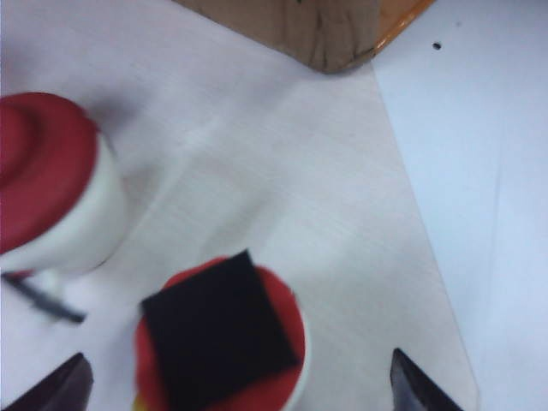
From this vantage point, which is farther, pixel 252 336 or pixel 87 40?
pixel 87 40

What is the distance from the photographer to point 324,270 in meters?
0.170

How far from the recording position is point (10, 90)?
239 mm

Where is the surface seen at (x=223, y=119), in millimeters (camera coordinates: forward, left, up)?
(213, 30, 46)

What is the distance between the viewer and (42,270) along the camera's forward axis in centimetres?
13.8

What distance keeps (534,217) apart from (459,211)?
0.032 m

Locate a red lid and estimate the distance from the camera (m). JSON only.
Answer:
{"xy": [51, 184], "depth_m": 0.125}

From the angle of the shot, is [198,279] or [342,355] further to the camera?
[342,355]

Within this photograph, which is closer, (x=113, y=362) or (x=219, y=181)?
(x=113, y=362)

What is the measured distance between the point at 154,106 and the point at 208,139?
4.2 centimetres

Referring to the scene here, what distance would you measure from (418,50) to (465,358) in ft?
0.538

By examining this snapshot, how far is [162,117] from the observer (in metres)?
0.218

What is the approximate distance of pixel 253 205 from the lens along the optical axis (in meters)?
0.188

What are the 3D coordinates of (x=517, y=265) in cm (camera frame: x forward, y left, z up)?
(16.4, -10.0, -2.5)

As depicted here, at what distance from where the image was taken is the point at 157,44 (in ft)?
0.801

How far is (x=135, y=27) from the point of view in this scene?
0.253m

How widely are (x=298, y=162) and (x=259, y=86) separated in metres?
0.056

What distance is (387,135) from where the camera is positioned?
199 millimetres
